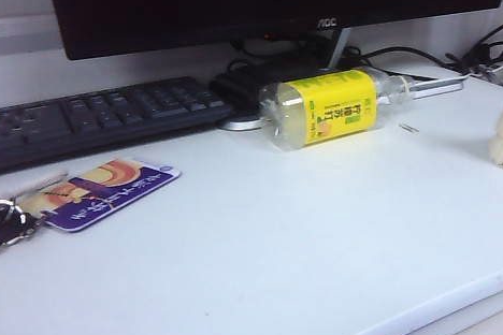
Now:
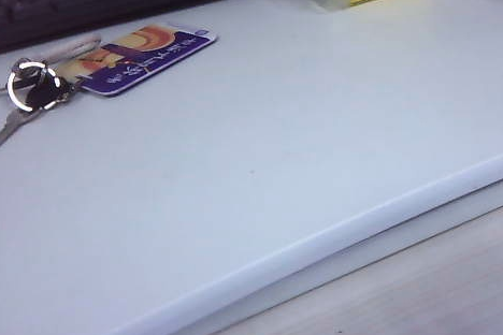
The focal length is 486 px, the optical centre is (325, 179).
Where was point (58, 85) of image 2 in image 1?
[23, 221]
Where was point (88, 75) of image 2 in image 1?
[53, 210]
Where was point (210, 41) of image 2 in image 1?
[173, 177]
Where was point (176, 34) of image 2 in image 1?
[142, 170]
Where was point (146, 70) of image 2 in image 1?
[110, 206]
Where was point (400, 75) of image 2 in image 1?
[346, 217]
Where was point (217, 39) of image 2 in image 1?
[181, 175]
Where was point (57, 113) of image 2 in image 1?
[19, 248]
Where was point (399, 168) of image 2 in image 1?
[343, 311]
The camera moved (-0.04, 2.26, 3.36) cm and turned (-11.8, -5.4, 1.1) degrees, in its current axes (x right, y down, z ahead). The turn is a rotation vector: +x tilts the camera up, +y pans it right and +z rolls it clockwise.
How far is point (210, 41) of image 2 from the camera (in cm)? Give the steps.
Match in image 1: (173, 177)
Lens distortion: small
Without the rotation = (173, 177) rotated by (11.8, 5.4, -1.1) degrees = (218, 79)
Shift in y = 79 - 41 = 38 px
Pixels from centre = 79 - 179 = -100 px
Depth = (focal length * move down - pixels from centre * move ahead) / shift = (486 * 2.26 - (-100) * 3.36) / 38 = (1098.36 - (-336)) / 38 = 1434.36 / 38 = 37.7 cm
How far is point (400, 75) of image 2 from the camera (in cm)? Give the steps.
Match in image 1: (346, 217)
Lens distortion: small
Without the rotation = (346, 217) rotated by (11.8, 5.4, -1.1) degrees = (392, 115)
Shift in y = 115 - 75 = 40 px
Pixels from centre = 115 - 179 = -64 px
Depth = (focal length * move down - pixels from centre * move ahead) / shift = (486 * 2.26 - (-64) * 3.36) / 40 = (1098.36 - (-215.04)) / 40 = 1313.4 / 40 = 32.8 cm
